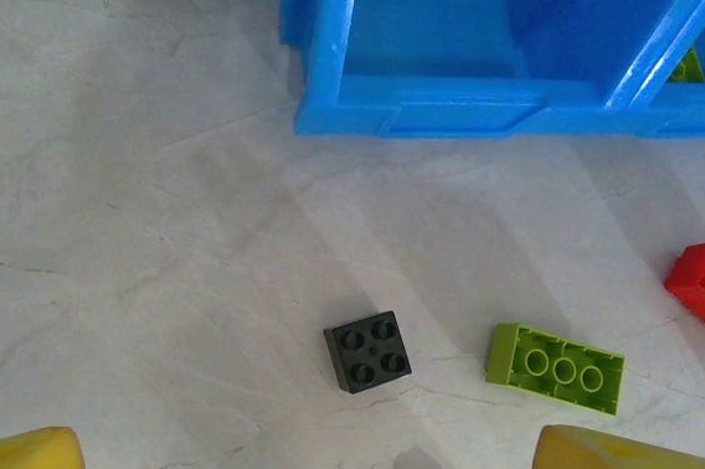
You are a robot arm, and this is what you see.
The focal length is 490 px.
> If x runs from the photo's left edge rightward, is the loose lime at (555, 367)'s x minus the black cube at (368, 351)'s x negative?
no
> If you average the pixel positions of the loose lime at (555, 367) and the black cube at (368, 351), is the result to the left or right of the black cube at (368, 351)?
right
